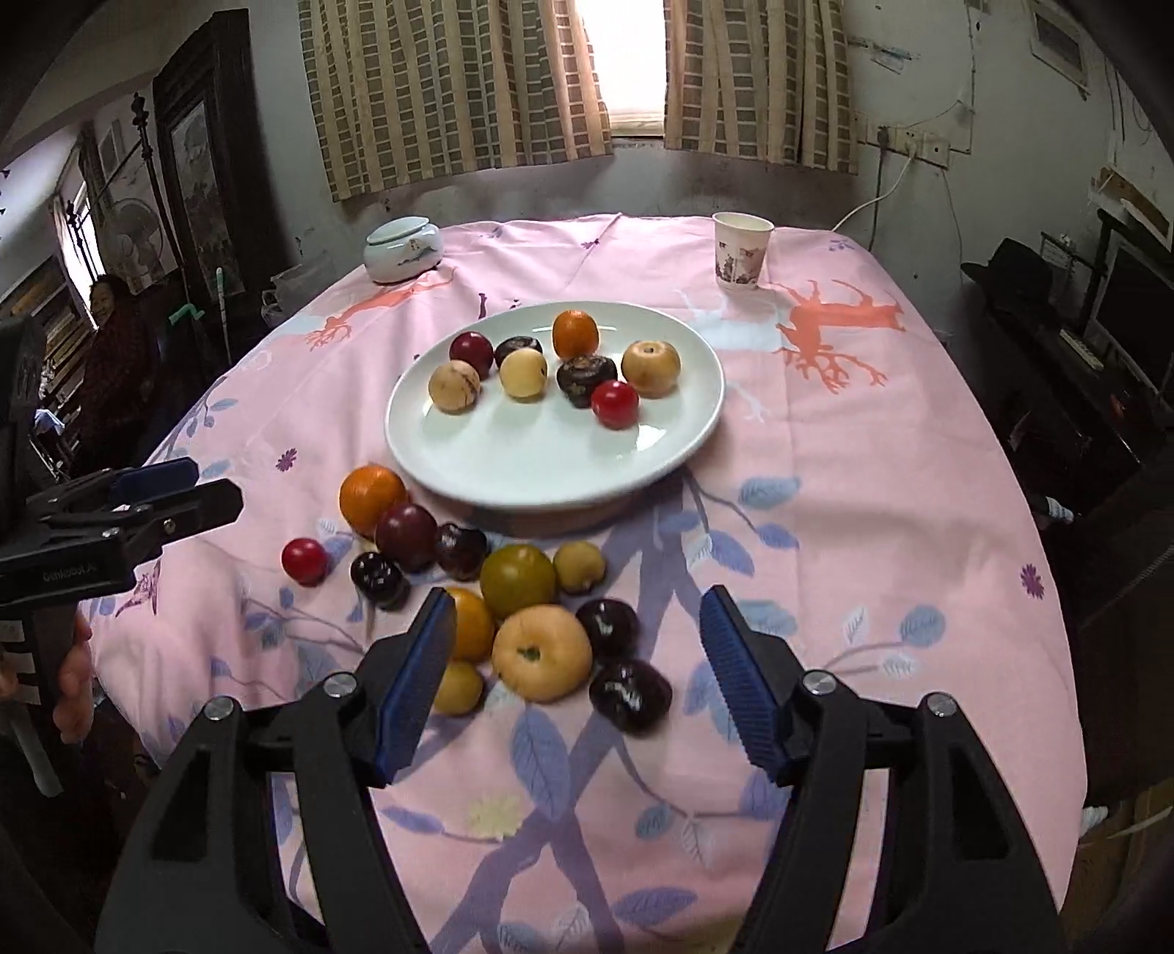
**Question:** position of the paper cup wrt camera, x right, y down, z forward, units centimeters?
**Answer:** [17.4, -26.7, 42.3]

